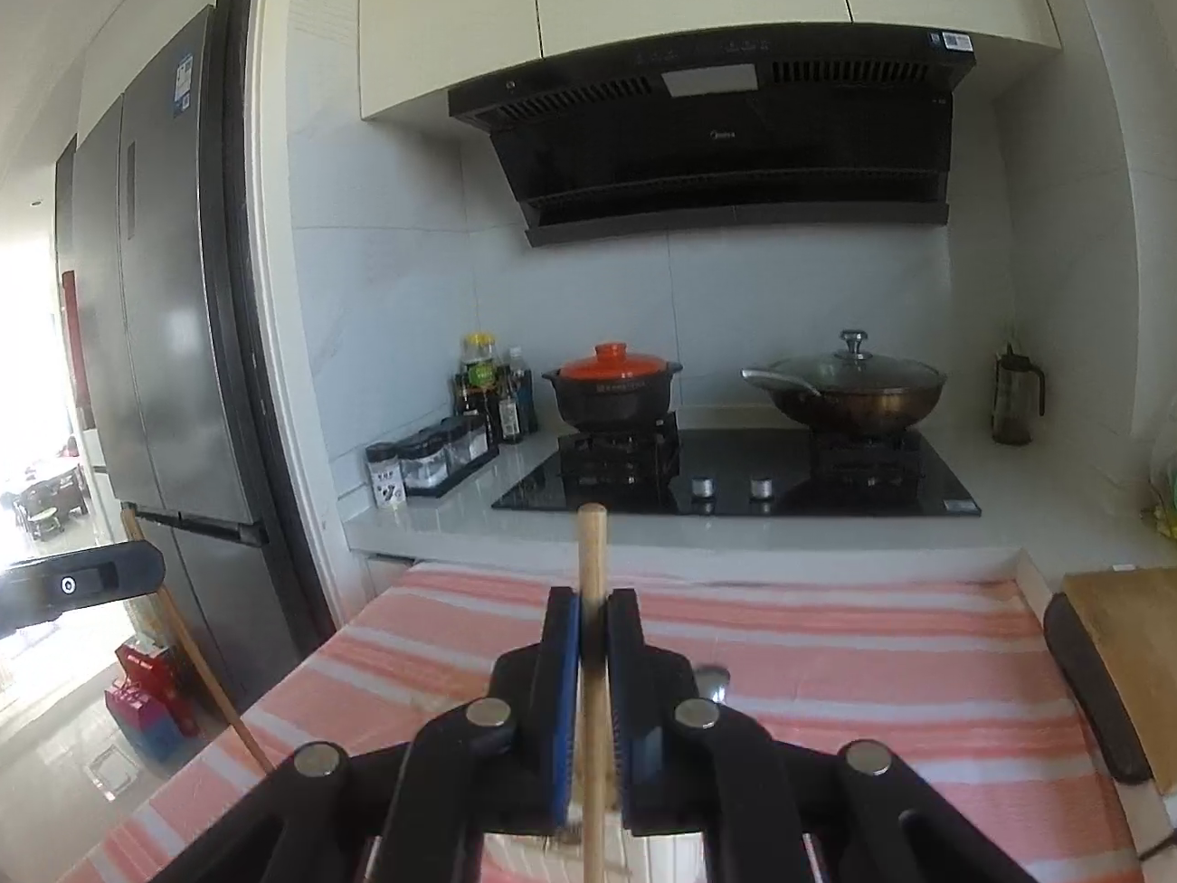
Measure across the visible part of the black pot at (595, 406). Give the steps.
True size ~ 19.9 cm
Edge pixels: (557, 402), (669, 394)
Apparent size = sqrt((669 - 557)**2 + (402 - 394)**2) = 112 px
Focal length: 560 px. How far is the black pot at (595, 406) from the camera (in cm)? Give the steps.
Distance from the camera = focal length * true size / apparent size = 560 * 19.9 / 112 = 99.5 cm
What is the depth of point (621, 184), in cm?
100.8
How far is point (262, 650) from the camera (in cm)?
105.1
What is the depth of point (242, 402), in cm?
79.1
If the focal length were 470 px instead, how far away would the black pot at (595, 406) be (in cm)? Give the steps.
Distance from the camera = focal length * true size / apparent size = 470 * 19.9 / 112 = 83.5 cm
